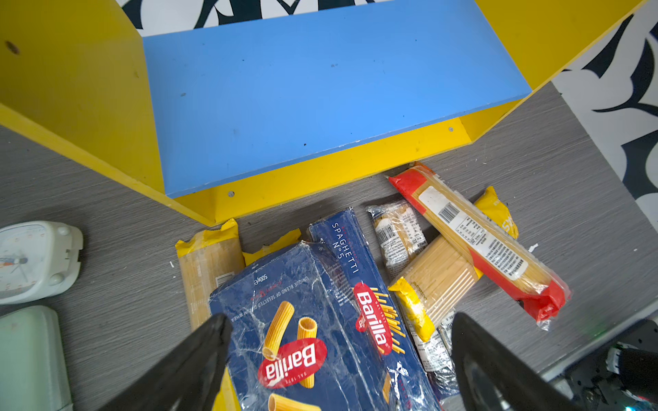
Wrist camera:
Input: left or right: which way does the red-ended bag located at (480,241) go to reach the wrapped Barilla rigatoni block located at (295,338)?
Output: left
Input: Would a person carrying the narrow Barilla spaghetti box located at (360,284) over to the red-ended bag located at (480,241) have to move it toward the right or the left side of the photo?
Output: right
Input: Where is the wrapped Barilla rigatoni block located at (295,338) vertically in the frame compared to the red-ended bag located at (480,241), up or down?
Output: down
